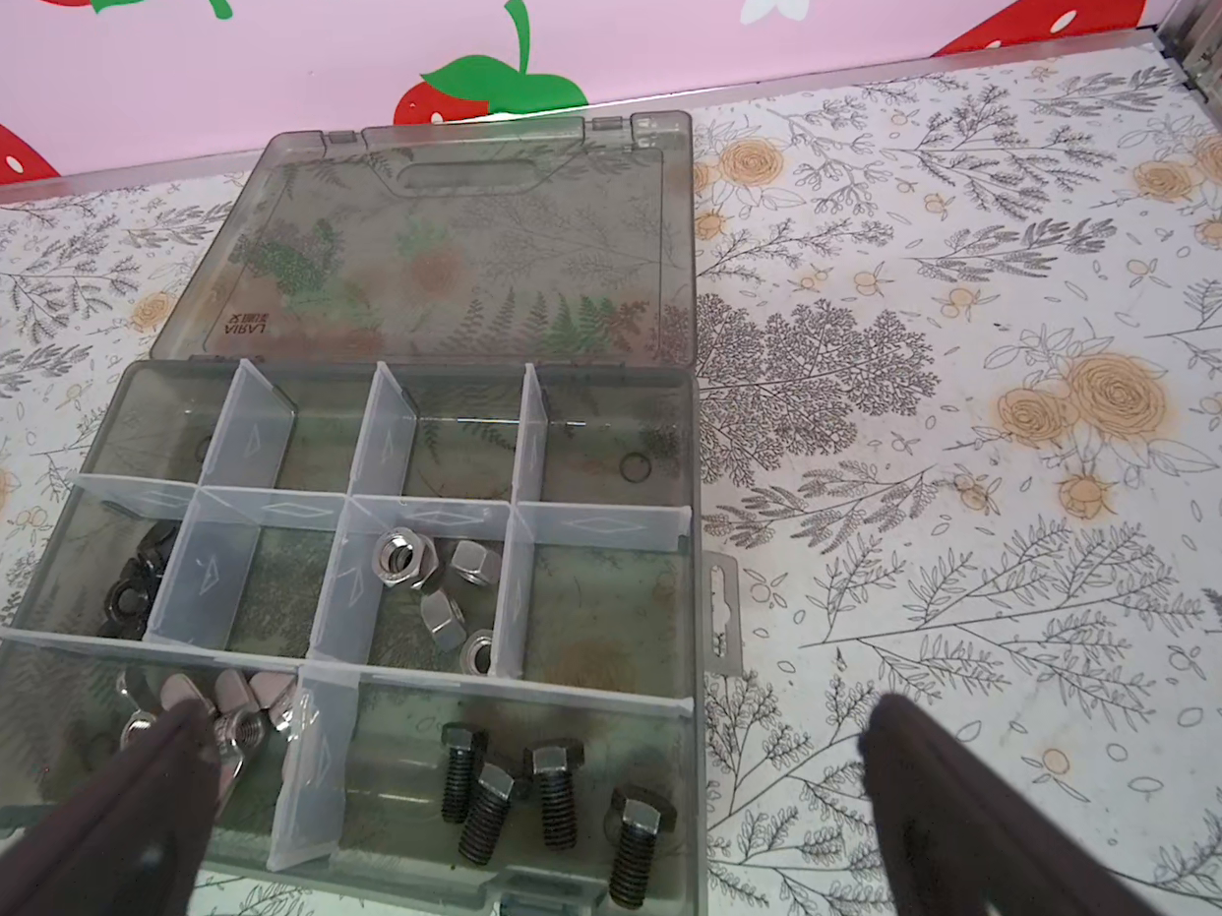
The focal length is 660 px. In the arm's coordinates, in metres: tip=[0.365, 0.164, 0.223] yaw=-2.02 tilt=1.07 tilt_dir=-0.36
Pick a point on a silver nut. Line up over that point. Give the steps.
Silver nut: at (445, 619)
Spot straight below the gripper: (616, 799)
Error right in the picture ≈ -0.068 m
Error up in the picture ≈ 0.064 m
Picture right, in the arm's axes = (cos(yaw), sin(yaw)) = (cos(-2.02), sin(-2.02)) = (-0.434, -0.901)
Picture up, in the arm's axes = (-sin(yaw), cos(yaw)) = (0.901, -0.434)
Move = error right × picture right + error up × picture up = -0.068 × (-0.434, -0.901) + 0.064 × (0.901, -0.434) = (0.087, 0.033) m
Goal = tip + move = (0.365, 0.164) + (0.087, 0.033) = (0.452, 0.197) m
Distance to move = √(0.087² + 0.033²) = 0.093 m
Lined up to begin with (within 0.02 m)? 0.093 ≥ 0.02, so no
